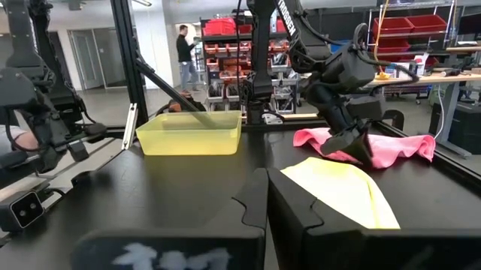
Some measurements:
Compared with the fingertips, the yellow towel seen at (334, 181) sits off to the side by fifteen centimetres right.
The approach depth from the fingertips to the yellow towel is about twenty-seven centimetres.
